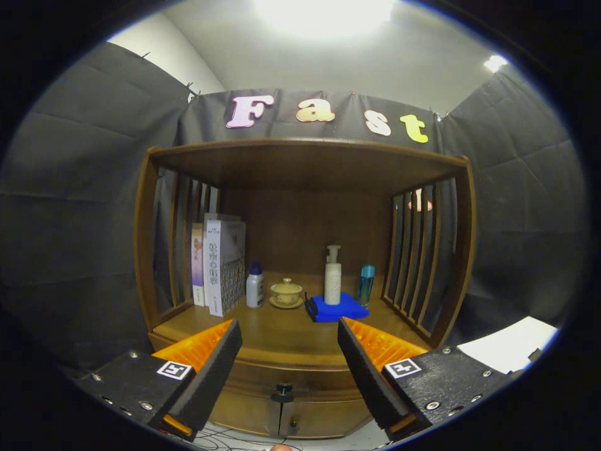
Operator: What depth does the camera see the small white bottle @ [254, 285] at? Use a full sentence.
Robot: From the viewpoint of this photo, the small white bottle @ [254, 285] is 461 mm away.
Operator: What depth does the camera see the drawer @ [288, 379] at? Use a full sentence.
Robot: From the viewpoint of this photo, the drawer @ [288, 379] is 239 mm away.
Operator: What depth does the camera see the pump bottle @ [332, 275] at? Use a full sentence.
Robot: From the viewpoint of this photo, the pump bottle @ [332, 275] is 505 mm away.
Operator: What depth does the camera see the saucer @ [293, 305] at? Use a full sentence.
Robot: From the viewpoint of this photo, the saucer @ [293, 305] is 480 mm away.
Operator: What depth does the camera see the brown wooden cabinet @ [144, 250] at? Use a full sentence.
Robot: From the viewpoint of this photo, the brown wooden cabinet @ [144, 250] is 273 mm away.
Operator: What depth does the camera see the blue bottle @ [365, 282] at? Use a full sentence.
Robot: From the viewpoint of this photo, the blue bottle @ [365, 282] is 490 mm away.
